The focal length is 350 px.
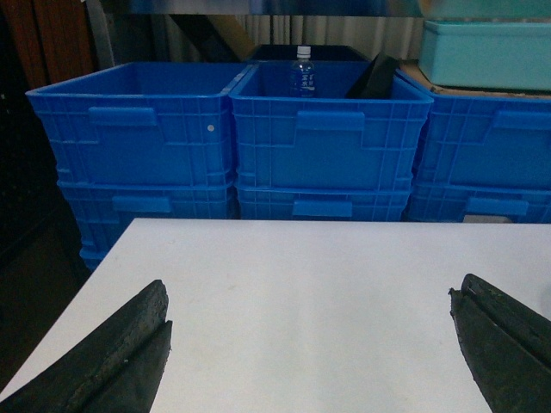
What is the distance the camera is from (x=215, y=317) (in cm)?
42.2

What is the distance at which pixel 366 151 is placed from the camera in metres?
0.566

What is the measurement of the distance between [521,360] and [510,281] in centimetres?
49.1

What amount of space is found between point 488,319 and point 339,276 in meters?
0.409

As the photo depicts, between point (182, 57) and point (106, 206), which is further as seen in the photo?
point (182, 57)

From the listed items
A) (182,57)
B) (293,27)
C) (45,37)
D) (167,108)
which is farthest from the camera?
(293,27)

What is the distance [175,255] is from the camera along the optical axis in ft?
1.731

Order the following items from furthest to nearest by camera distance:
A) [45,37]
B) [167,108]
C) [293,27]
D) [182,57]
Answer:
[293,27], [182,57], [45,37], [167,108]

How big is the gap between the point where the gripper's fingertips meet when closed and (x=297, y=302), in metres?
0.356

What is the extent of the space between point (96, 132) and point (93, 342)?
22.21 inches

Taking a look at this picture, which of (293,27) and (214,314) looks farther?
(293,27)

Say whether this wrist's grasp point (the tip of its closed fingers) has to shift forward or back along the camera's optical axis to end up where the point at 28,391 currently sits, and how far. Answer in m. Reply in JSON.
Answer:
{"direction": "back", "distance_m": 0.037}

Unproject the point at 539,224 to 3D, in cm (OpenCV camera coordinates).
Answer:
(45.6, 1.6, 61.3)

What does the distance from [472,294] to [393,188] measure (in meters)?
0.530

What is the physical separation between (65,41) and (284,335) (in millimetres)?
801

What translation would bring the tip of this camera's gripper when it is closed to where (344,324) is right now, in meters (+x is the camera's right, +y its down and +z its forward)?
(0.065, 0.108, 0.312)

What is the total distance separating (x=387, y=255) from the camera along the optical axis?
1.746ft

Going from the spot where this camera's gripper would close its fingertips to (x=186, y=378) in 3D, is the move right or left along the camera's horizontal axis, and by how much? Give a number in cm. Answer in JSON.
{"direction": "left", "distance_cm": 10.6}

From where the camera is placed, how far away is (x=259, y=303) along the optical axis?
1.452ft

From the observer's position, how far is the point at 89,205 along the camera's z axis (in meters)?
0.626

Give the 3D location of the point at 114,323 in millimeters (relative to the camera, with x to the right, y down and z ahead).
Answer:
(-38, 25, 80)

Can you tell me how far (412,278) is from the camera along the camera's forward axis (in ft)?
1.603

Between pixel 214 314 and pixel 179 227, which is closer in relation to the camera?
pixel 214 314

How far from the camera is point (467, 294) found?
98 mm

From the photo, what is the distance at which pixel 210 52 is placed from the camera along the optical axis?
1.295 metres

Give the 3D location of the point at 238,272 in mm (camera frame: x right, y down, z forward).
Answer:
(-63, 82, 496)

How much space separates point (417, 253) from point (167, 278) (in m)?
0.372
